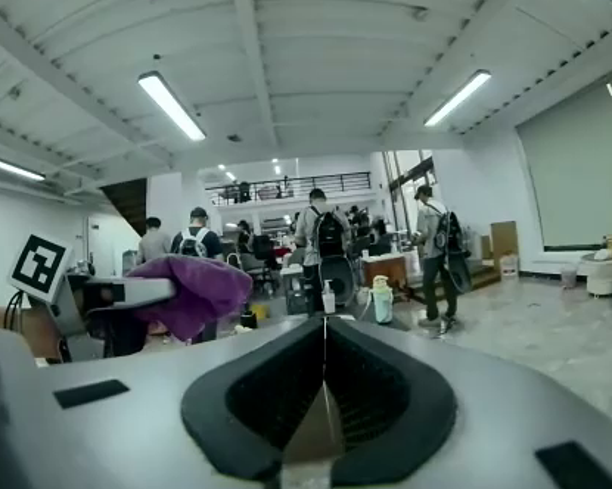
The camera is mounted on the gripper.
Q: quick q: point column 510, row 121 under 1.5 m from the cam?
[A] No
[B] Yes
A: A
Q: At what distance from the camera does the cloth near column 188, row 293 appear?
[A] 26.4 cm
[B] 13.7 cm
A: A
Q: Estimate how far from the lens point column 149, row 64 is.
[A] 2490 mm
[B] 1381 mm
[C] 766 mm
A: B
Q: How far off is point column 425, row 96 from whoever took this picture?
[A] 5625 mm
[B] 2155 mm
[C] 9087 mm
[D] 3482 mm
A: B
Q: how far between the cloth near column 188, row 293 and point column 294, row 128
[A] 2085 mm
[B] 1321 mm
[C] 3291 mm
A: C
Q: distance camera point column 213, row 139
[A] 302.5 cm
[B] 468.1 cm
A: A
